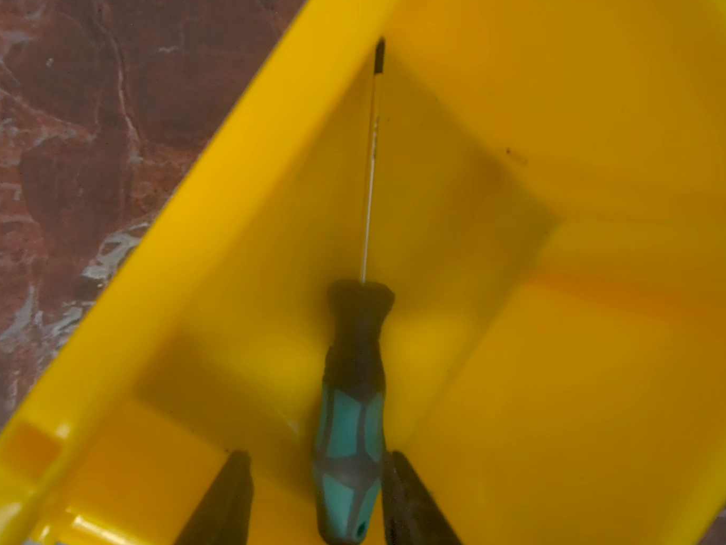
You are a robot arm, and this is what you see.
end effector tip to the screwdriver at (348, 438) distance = 1.9 cm
